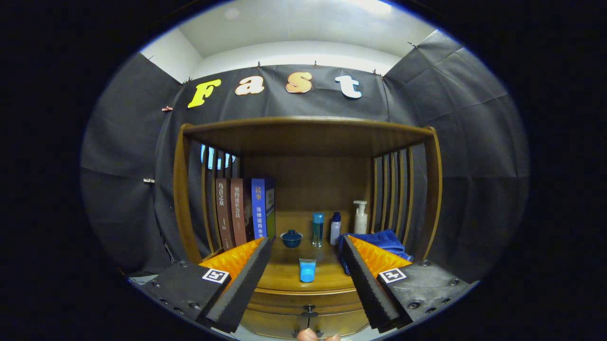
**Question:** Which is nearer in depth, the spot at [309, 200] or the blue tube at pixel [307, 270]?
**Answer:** blue tube at pixel [307, 270]

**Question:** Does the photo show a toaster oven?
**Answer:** No.

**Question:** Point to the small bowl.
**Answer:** [291, 238]

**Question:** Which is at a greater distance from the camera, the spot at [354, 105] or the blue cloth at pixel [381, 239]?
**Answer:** spot at [354, 105]

